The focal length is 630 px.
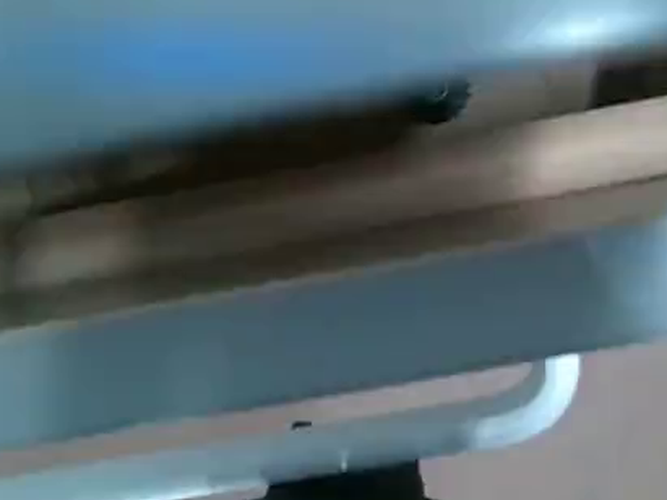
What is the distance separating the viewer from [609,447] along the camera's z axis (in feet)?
1.261

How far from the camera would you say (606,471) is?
1.269ft

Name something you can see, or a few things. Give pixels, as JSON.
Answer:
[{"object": "pale handle", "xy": [193, 455]}]

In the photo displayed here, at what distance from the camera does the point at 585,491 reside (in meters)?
0.390

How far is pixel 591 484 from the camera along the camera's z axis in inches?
15.33
